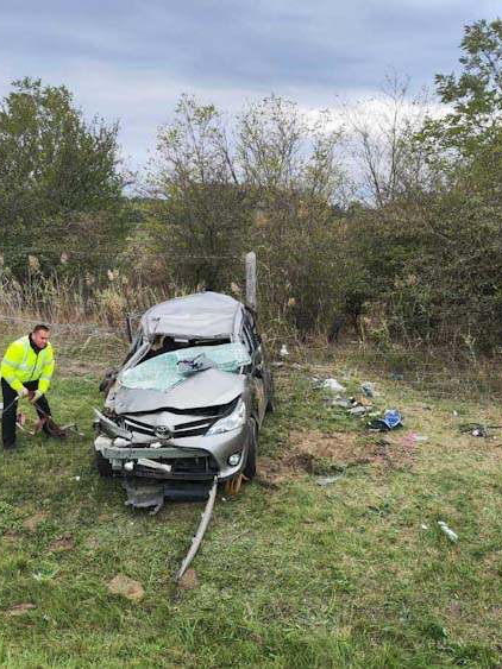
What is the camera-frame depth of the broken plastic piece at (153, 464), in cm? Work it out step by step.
Edge pixels: (136, 460), (171, 470)
Real size across the view ~ 30.1 cm
Size in the image = sqrt((171 - 136)**2 + (470 - 460)**2) = 36 px
Focal length ~ 570 px
Depth = focal length * real size / size in the image = 570 * 30.1 / 36 = 476.6 cm
